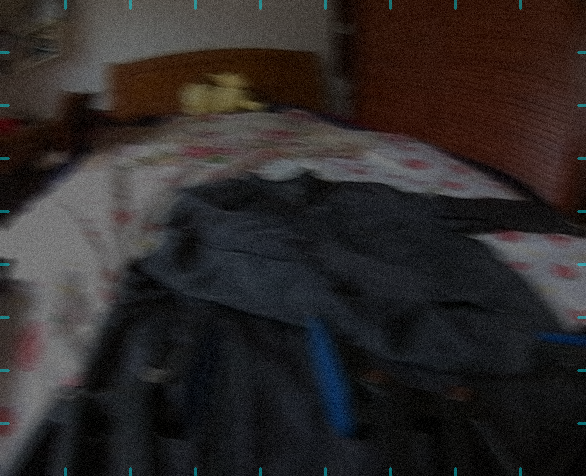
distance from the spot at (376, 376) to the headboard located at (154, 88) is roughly 191.8 centimetres
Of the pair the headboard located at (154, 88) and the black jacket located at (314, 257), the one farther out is the headboard.
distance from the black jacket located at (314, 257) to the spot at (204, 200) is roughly 22.9 centimetres
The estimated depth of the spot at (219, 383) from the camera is 17.9 centimetres.
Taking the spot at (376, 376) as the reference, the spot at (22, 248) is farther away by 27.2 centimetres.
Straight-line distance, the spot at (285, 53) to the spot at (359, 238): 180.6 centimetres.
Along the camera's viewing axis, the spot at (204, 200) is 46.7 centimetres out.
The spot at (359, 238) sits 42.9 centimetres from the camera.
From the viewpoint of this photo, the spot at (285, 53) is 170.6 centimetres away.
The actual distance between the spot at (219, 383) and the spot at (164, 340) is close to 6.3 centimetres.
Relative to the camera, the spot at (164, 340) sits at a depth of 20.7 centimetres.
